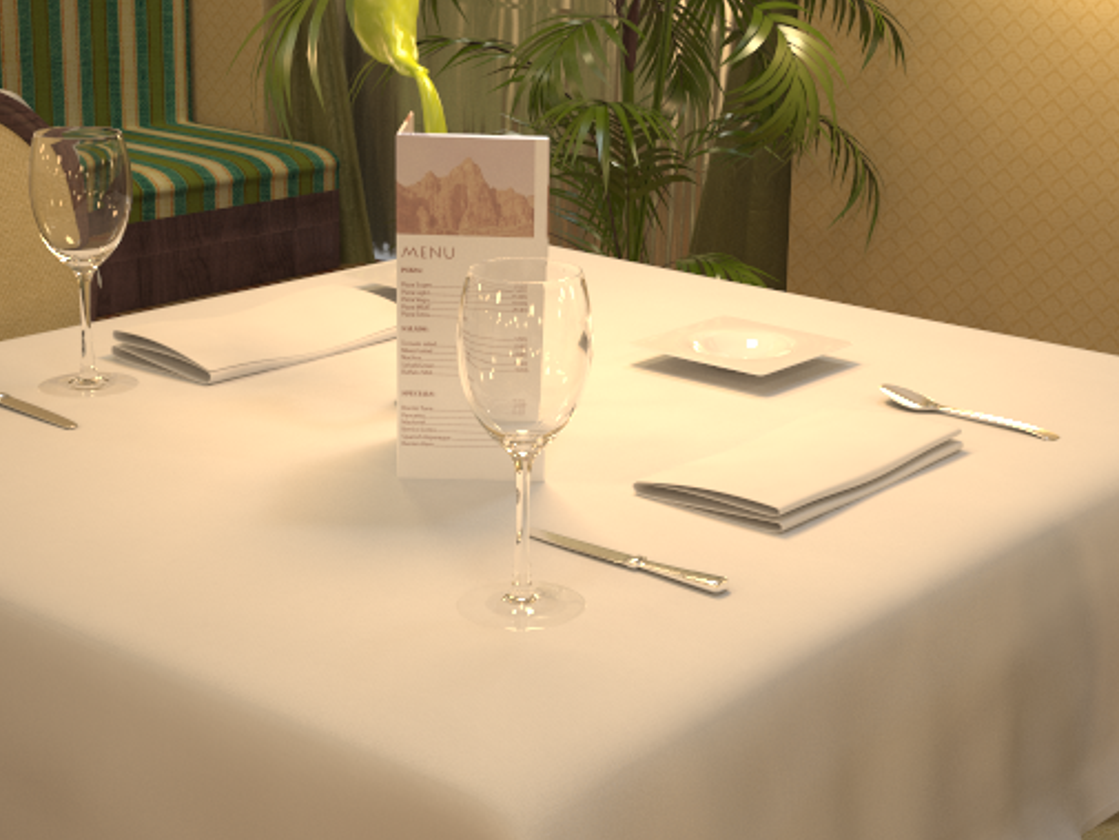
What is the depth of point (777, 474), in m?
1.589
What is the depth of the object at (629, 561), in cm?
139.0
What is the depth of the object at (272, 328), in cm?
191.9
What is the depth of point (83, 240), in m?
1.694
